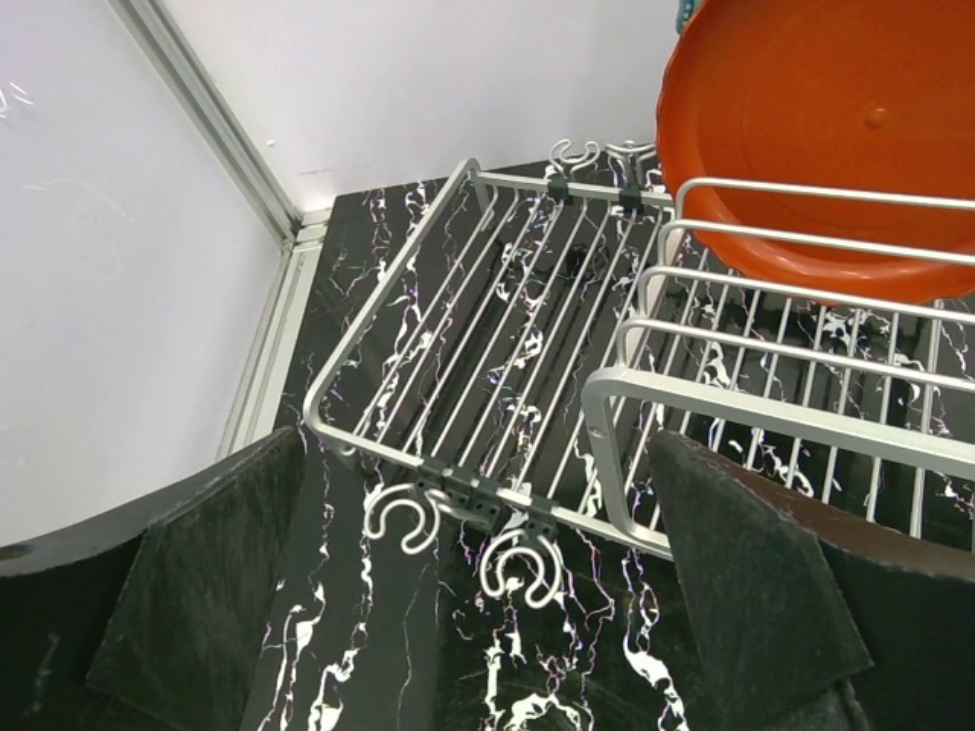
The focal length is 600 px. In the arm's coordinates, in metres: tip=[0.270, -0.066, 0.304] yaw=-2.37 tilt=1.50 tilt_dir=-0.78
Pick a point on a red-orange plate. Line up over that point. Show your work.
Red-orange plate: at (814, 92)
Where the gripper would land: (586, 662)
Gap right in the picture ≈ 0.136 m
Gap up in the picture ≈ 0.172 m
Picture right, in the arm's axes = (cos(yaw), sin(yaw)) = (cos(-2.37), sin(-2.37)) = (-0.717, -0.697)
Picture up, in the arm's axes = (-sin(yaw), cos(yaw)) = (0.697, -0.717)
Move = gap right · picture right + gap up · picture up = 0.136 · (-0.717, -0.697) + 0.172 · (0.697, -0.717) = (0.022, -0.218) m
Target = tip + move = (0.270, -0.066) + (0.022, -0.218) = (0.292, -0.284) m
Length of the move = √(0.022² + (-0.218)²) = 0.219 m
Lined up before moving (within 0.02 m)? 0.219 ≥ 0.02, so no
